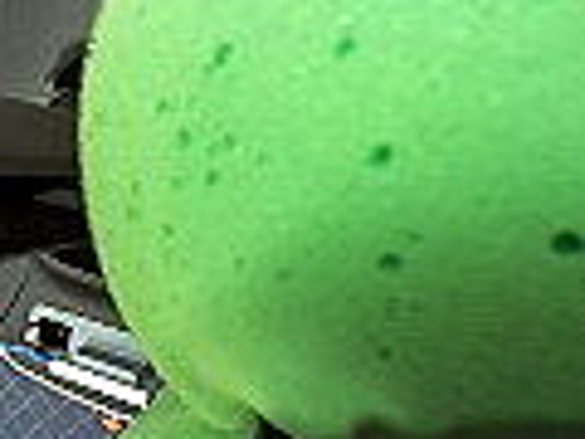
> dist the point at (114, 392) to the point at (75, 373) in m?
0.044 m
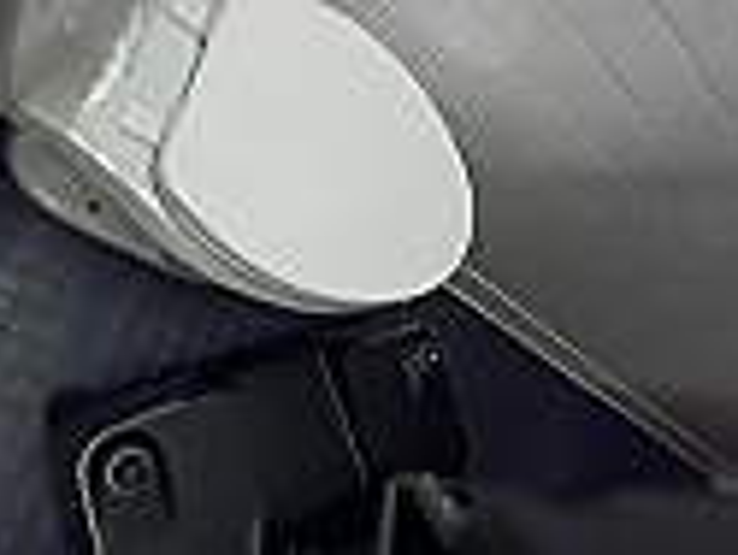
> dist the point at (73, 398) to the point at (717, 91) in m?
0.977 m
